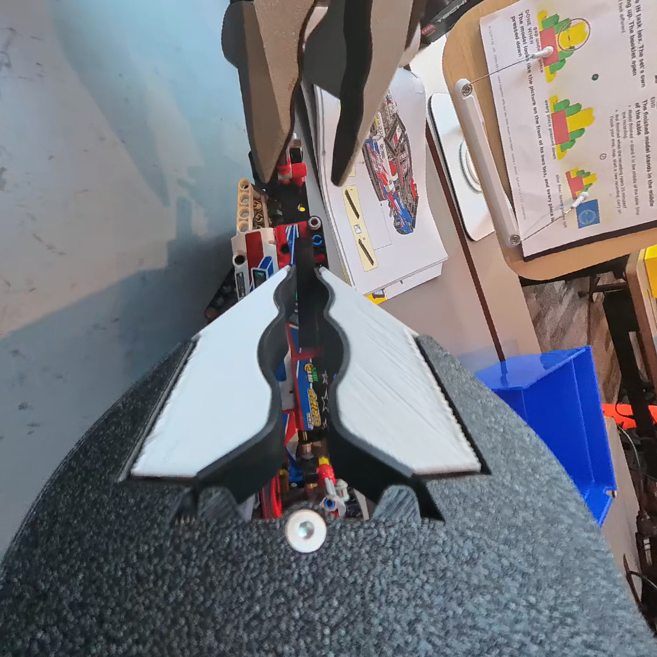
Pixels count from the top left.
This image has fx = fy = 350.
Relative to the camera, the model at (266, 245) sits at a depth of 0.168 m.
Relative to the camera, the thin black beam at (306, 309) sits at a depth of 0.154 m.
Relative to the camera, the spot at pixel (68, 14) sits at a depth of 0.192 m.
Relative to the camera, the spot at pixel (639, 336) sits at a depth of 1.521 m.
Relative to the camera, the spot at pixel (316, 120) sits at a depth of 0.309 m.
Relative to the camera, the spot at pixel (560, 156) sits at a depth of 0.426 m.
